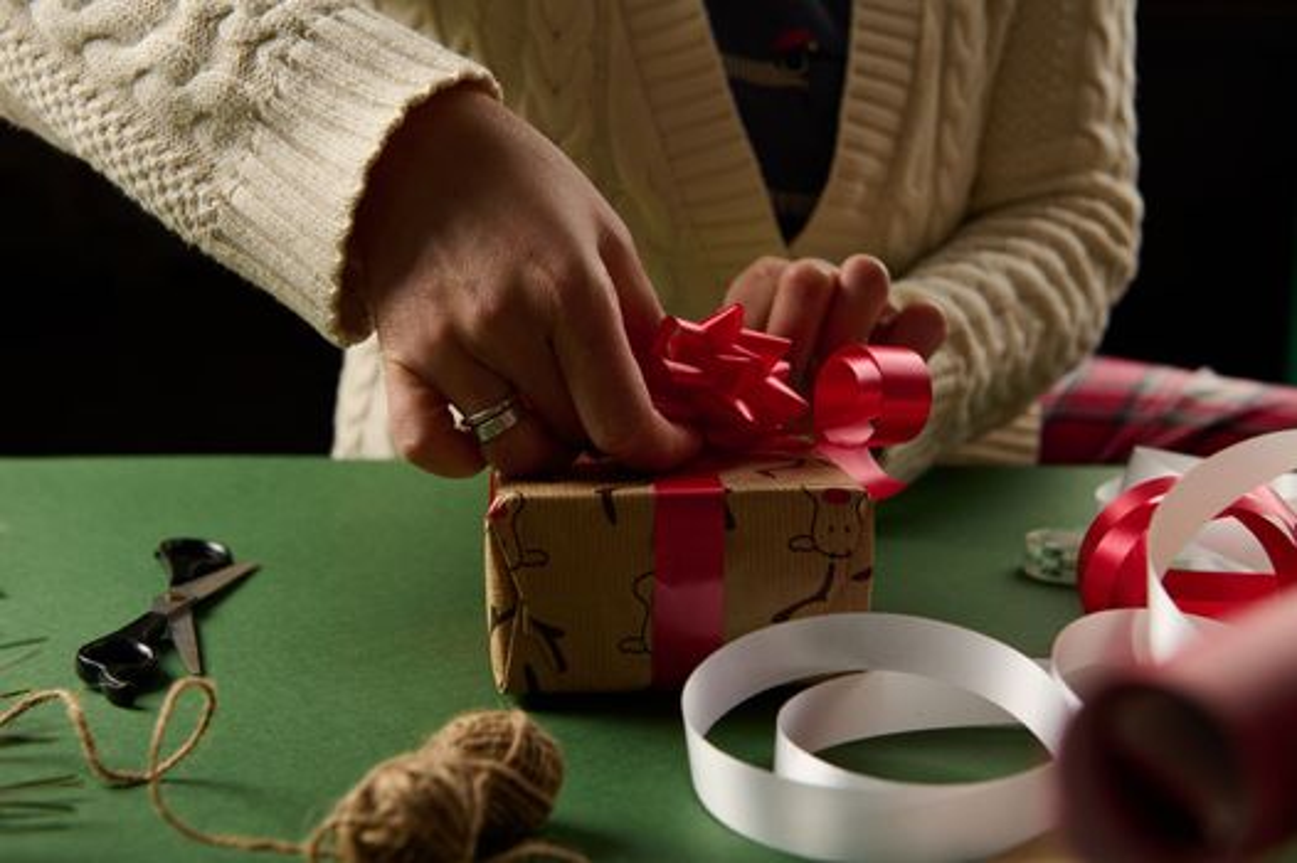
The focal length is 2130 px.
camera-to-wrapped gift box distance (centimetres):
77.4
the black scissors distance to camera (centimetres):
83.8
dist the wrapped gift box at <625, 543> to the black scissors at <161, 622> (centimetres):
19.7
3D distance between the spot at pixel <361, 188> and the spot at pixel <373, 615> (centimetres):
17.7
